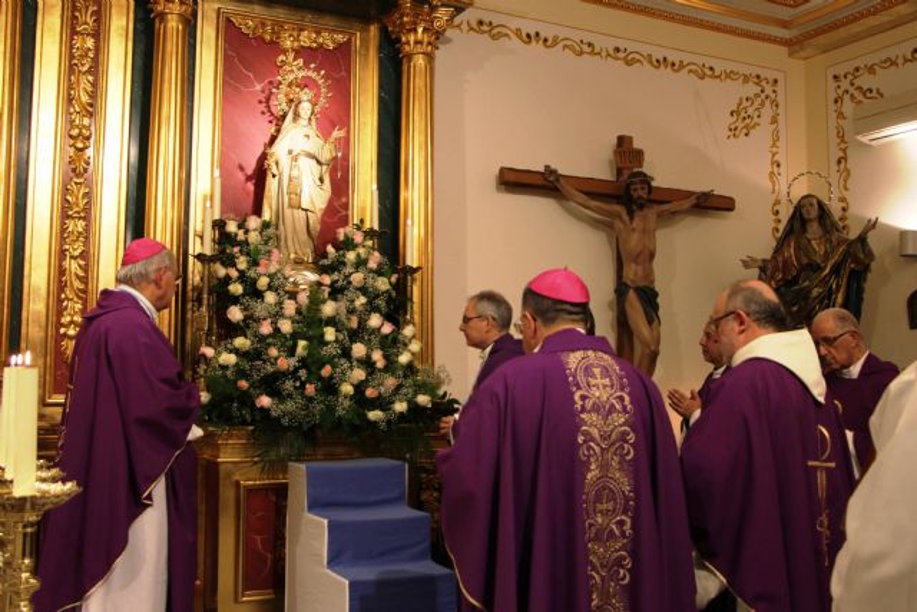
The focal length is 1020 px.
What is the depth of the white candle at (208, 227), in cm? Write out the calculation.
Edges: (208, 194), (206, 253)
Physical size ≈ 34.5 cm
Size in pixels = √((208 − 206)² + (253 − 194)²) = 59 px
Distance from the camera = focal length × physical size / size in pixels = 1020 × 34.5 / 59 = 596.4 cm
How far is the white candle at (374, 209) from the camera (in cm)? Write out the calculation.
Edges: (374, 183), (374, 229)
Physical size ≈ 30.0 cm
Size in pixels = 229 − 183 = 46 px
Distance from the camera = focal length × physical size / size in pixels = 1020 × 30.0 / 46 = 665.2 cm
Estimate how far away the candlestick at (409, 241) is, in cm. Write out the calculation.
Edges: (409, 217), (409, 265)
Physical size ≈ 31.2 cm
Size in pixels = 265 − 217 = 48 px
Distance from the camera = focal length × physical size / size in pixels = 1020 × 31.2 / 48 = 663.0 cm
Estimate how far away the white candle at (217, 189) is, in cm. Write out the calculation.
Edges: (216, 168), (216, 215)
Physical size ≈ 28.8 cm
Size in pixels = 215 − 168 = 47 px
Distance from the camera = focal length × physical size / size in pixels = 1020 × 28.8 / 47 = 625.0 cm
